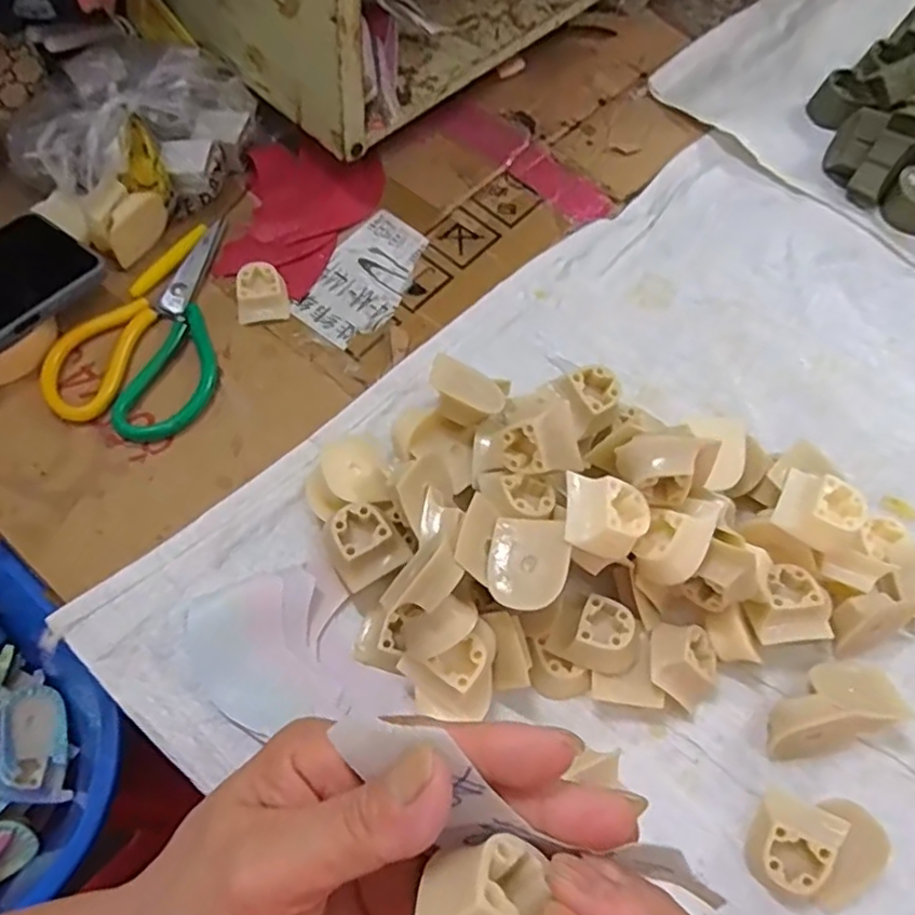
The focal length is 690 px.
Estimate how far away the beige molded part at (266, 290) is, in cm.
50.0
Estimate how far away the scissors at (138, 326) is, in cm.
48.5
